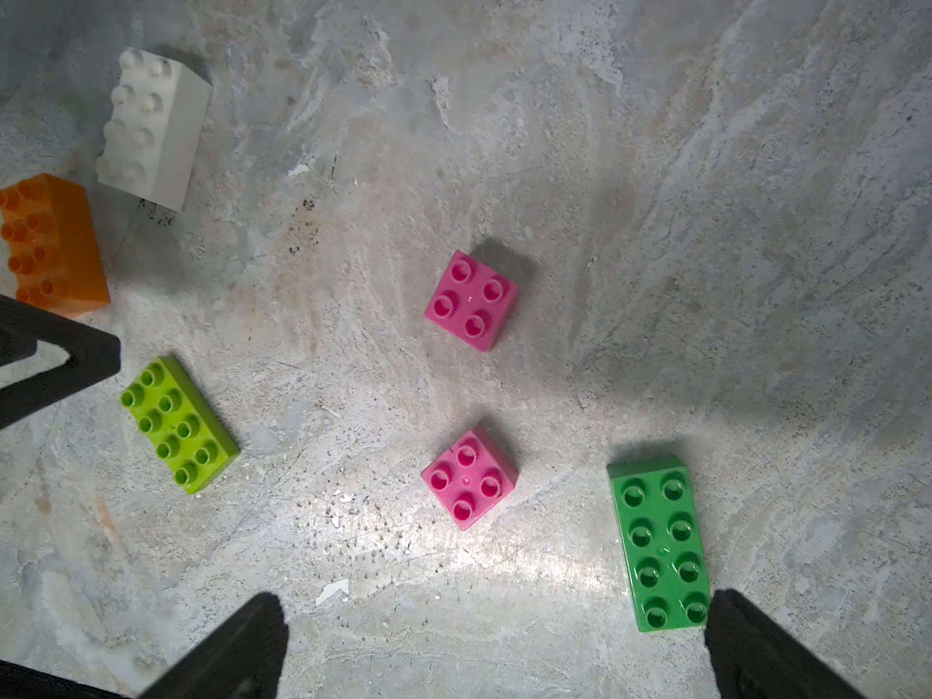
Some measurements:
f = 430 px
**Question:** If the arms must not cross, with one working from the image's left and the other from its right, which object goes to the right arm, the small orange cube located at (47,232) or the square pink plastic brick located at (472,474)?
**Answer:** The square pink plastic brick.

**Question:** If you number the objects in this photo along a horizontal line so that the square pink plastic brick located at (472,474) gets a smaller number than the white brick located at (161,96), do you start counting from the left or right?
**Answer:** Right.

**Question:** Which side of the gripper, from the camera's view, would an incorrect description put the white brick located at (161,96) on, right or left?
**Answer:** Right.

